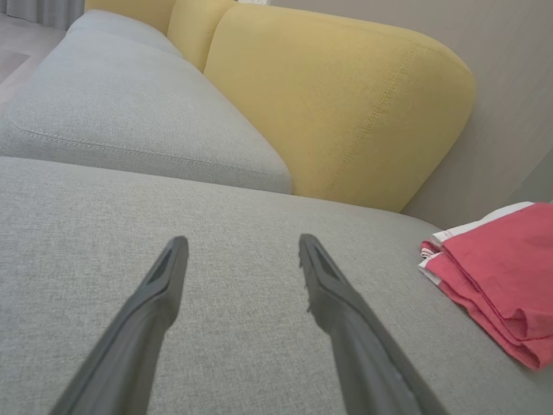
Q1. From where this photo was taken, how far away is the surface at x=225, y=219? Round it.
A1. 11 inches

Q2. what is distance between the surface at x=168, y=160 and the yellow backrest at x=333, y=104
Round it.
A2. 15 inches

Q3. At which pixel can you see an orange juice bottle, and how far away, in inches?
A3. orange juice bottle not visible

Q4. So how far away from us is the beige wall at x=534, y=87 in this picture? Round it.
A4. 24 inches

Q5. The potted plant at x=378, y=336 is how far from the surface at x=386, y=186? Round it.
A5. not in frame

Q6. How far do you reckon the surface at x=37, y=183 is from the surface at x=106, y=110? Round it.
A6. 11 inches

